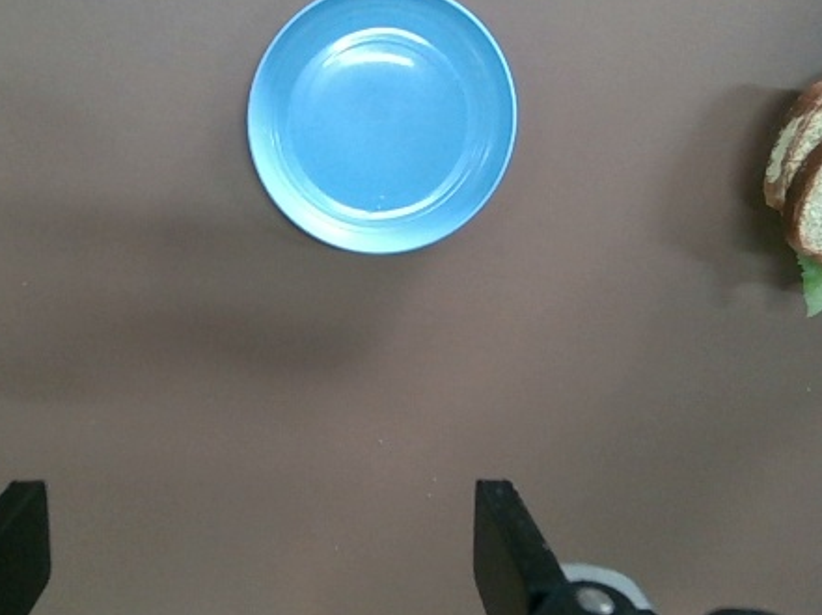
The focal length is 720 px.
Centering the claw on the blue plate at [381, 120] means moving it 2.5 inches to the right and 4.1 inches up.
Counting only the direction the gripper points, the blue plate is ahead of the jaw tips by 15.6 inches.
